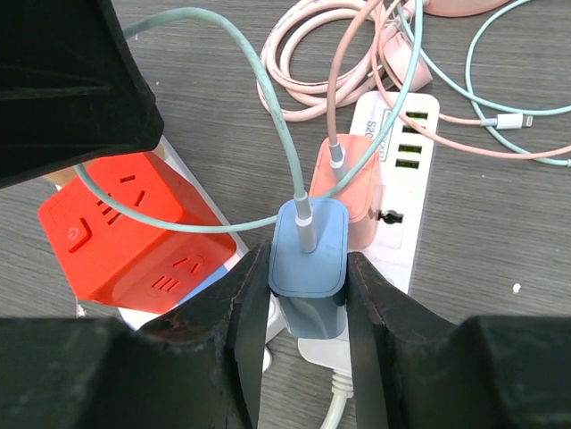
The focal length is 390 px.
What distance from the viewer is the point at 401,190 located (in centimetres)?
20.2

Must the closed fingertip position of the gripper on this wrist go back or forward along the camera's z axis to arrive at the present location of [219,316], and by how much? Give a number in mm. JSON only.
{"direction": "back", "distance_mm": 65}

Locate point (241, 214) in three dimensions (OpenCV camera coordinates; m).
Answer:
(-0.029, 0.000, 0.263)

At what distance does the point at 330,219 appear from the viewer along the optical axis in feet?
0.465

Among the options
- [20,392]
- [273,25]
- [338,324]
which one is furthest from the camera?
[273,25]

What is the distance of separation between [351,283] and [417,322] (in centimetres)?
4.6

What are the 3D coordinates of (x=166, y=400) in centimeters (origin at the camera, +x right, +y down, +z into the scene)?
(-1.6, 2.6, 5.5)

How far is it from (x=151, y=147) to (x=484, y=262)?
177mm

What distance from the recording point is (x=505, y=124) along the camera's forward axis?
220mm

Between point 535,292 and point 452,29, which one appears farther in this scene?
point 452,29

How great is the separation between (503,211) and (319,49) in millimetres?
178

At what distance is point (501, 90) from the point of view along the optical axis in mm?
236

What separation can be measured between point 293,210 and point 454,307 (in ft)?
0.386

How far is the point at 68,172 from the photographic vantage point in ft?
0.726

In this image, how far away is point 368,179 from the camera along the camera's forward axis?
166 mm

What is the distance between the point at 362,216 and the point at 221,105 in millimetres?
184

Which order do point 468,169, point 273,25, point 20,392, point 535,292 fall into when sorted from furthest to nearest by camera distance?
point 273,25, point 468,169, point 535,292, point 20,392

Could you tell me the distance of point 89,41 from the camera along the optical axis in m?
0.108

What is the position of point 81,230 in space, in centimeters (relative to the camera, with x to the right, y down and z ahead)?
(-9.1, 0.7, 17.9)

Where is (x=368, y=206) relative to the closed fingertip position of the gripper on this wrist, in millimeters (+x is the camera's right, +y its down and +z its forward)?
(26, -21, 13)

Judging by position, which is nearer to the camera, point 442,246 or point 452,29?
point 442,246

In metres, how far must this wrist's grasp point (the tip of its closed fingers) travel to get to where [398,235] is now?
0.067

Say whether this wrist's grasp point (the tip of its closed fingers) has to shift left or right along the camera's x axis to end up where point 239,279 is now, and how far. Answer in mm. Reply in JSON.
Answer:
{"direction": "left", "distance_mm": 22}

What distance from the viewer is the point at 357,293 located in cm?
10.8

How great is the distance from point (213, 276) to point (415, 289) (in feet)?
0.371

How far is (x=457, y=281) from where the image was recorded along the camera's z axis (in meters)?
0.206
